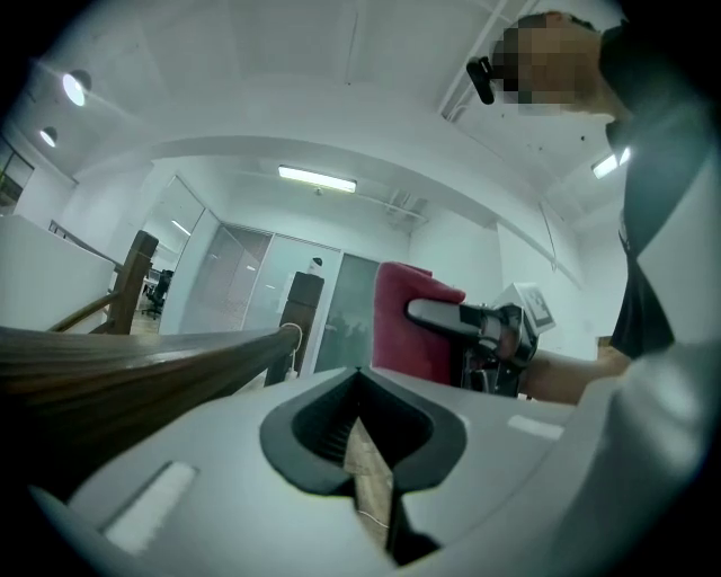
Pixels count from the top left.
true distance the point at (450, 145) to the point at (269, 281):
262.6 cm
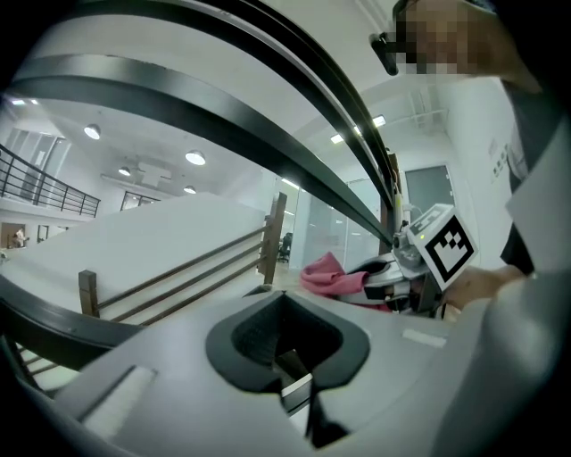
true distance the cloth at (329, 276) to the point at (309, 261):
302.1 cm
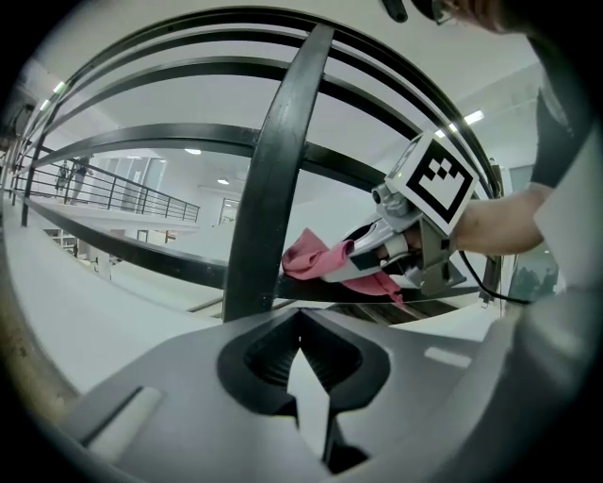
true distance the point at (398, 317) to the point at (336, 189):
351.6 cm
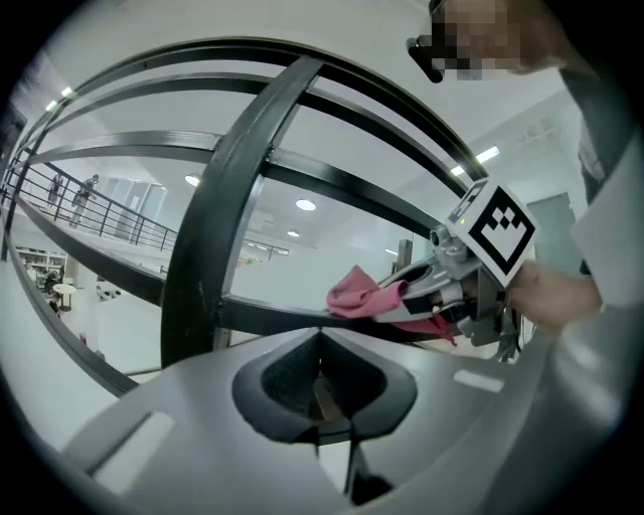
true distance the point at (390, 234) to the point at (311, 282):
222.3 cm
